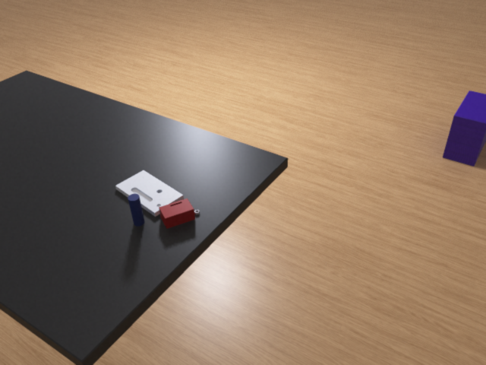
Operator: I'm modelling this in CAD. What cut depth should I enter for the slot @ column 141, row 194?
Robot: approximately 5 mm
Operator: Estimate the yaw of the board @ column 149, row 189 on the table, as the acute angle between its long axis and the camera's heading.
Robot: approximately 46 degrees
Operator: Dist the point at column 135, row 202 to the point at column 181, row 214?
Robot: approximately 94 mm
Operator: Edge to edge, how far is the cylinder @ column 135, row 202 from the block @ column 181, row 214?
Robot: approximately 33 mm
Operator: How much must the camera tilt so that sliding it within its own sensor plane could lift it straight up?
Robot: approximately 37 degrees
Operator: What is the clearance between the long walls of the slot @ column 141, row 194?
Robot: approximately 15 mm
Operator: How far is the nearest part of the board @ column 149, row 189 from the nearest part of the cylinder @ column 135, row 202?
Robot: approximately 22 mm
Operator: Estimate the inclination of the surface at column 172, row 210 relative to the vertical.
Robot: approximately 89 degrees
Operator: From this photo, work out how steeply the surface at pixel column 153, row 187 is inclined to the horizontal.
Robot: approximately 1 degree
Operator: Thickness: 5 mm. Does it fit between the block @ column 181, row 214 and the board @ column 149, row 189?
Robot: yes
